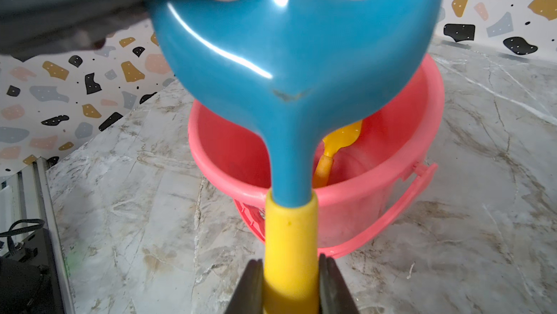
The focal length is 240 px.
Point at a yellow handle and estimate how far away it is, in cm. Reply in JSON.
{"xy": [291, 260], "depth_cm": 7.3}
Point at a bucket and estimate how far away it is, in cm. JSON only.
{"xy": [352, 191], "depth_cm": 13.8}
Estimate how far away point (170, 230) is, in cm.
35.1
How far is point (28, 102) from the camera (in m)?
0.49
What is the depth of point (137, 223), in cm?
37.0
